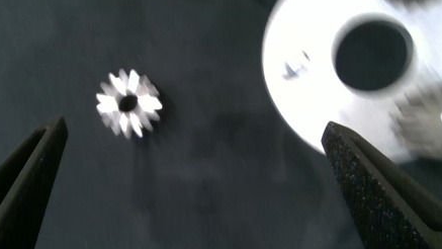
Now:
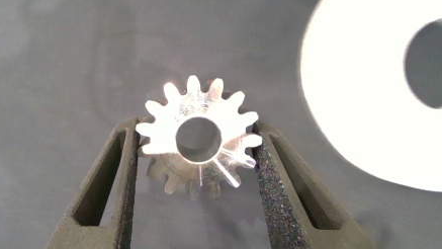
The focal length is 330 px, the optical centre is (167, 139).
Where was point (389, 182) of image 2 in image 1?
hidden
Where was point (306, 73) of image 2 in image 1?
[266, 60]
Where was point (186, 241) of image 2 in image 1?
[165, 199]
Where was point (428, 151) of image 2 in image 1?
[368, 127]
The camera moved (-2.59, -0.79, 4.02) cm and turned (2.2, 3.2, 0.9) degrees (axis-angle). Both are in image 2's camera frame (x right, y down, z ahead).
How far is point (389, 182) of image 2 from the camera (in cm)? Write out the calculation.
In image 1: hidden, so can't triangulate
Estimated depth ≈ 18.9 cm
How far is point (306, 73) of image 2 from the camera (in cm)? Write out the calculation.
In image 1: (266, 60)
Lens distortion: small
Without the rotation = (266, 60) rotated by (-2.2, -3.2, -0.9) degrees = (244, 73)
Disparity in x = 244 − 306 = -62 px
Pixels from centre = 244 − 167 = 77 px
Depth = (focal length × move right − pixels from centre × move ahead) ÷ disparity = (330 × (-2.59) − 77 × 4.02) ÷ (-62) = (-854.7 − 309.54) ÷ (-62) = -1164.24 ÷ (-62) = 18.8 cm
